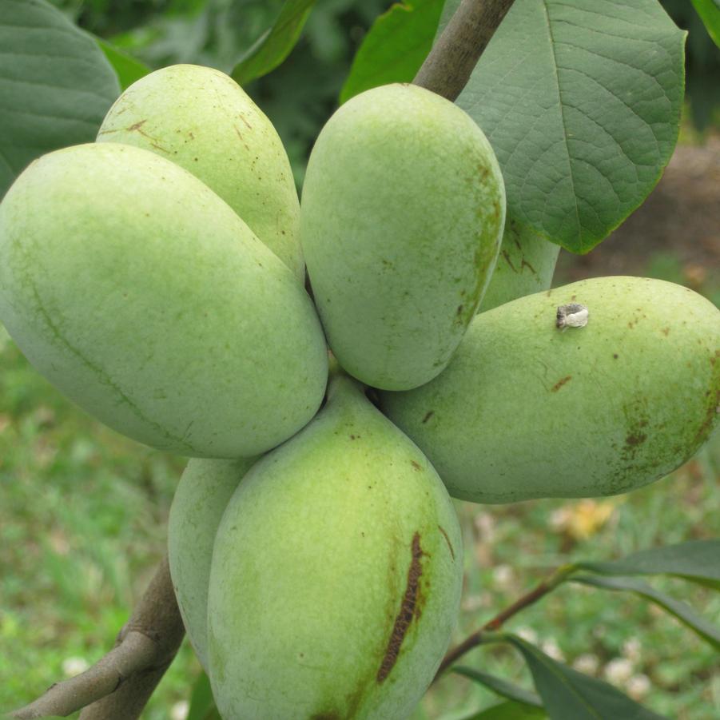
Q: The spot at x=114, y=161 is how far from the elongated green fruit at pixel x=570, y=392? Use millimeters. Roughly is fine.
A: The direct distance between the elongated green fruit at pixel x=570, y=392 and the spot at x=114, y=161 works out to 135 mm.
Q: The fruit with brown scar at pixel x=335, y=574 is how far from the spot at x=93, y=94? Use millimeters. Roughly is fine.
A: The direct distance between the spot at x=93, y=94 and the fruit with brown scar at pixel x=335, y=574 works out to 223 mm.
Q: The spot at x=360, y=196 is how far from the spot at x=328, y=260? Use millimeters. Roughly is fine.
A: The direct distance between the spot at x=328, y=260 and the spot at x=360, y=196 works out to 22 mm.
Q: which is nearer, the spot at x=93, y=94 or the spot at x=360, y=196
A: The nearer to the camera, of the spot at x=93, y=94 and the spot at x=360, y=196, is the spot at x=360, y=196.
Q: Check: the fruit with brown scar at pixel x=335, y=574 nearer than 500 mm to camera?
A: yes
